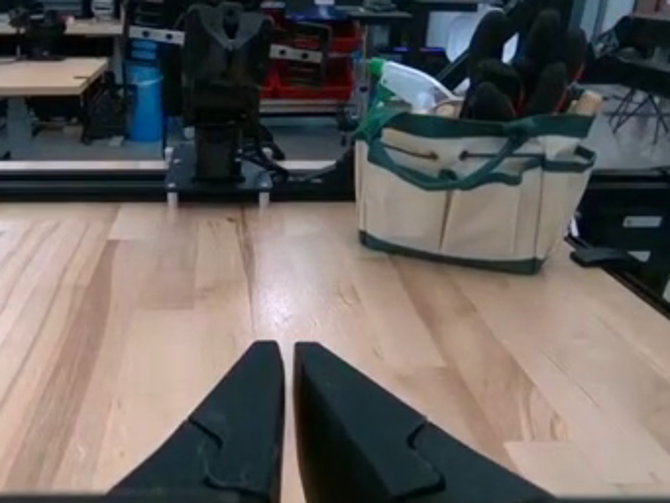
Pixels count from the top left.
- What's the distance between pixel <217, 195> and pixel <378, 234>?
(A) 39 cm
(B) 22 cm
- B
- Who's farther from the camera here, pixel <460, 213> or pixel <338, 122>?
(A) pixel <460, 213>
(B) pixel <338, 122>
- B
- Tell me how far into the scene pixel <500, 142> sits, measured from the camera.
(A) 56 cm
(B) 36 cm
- A
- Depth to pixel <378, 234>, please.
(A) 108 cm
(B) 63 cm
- B
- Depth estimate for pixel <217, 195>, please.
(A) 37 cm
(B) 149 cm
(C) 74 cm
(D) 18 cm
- C
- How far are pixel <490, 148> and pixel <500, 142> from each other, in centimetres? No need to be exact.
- 1 cm.
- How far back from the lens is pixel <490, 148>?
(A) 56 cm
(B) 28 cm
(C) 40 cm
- A
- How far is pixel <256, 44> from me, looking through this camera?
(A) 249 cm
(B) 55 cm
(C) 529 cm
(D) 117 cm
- B
